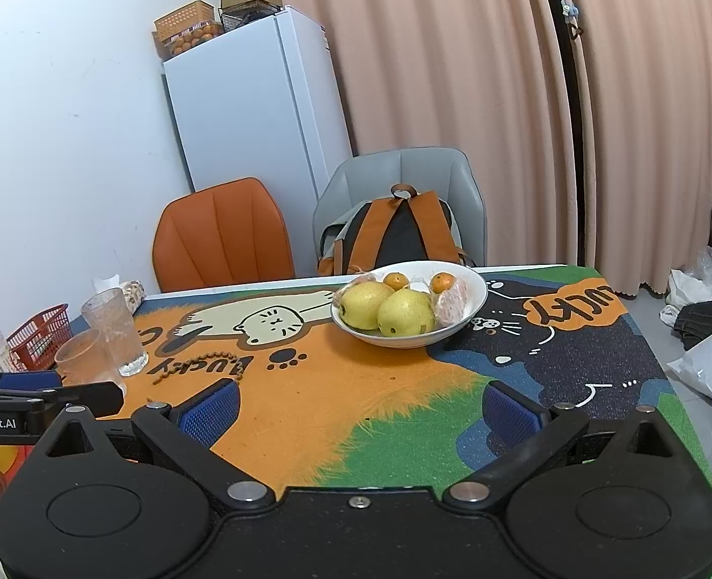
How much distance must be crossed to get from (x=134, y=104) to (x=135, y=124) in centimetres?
7.9

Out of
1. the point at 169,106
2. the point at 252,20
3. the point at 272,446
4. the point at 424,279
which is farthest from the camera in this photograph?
the point at 169,106

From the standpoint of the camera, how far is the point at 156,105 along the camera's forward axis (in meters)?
1.154

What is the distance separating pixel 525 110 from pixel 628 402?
1463 millimetres

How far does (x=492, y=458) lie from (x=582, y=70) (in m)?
1.607

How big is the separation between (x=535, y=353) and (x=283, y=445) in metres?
0.293

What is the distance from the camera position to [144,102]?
3.579 feet

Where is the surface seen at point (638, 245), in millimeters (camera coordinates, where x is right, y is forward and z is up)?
(1367, 1452, 216)

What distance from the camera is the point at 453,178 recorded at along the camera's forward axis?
2.987 feet

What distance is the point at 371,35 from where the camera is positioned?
136.9 centimetres

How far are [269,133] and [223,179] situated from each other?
0.820ft

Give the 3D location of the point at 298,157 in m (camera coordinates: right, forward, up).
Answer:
(-0.195, 1.215, 0.445)

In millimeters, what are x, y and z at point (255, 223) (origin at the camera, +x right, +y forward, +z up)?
(-336, 1222, 222)

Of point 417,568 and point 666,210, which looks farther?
point 666,210

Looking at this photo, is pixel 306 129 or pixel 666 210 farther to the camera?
pixel 666 210

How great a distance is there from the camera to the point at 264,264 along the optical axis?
1.251m

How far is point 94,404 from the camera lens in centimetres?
16.6

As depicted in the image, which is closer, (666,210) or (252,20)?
(252,20)

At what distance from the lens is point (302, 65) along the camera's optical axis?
1070 mm

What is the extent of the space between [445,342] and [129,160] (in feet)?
3.822

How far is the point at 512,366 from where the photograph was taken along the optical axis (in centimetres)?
38.5

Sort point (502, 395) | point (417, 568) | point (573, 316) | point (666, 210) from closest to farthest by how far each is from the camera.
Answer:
point (417, 568) < point (502, 395) < point (573, 316) < point (666, 210)

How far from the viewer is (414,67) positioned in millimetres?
1397
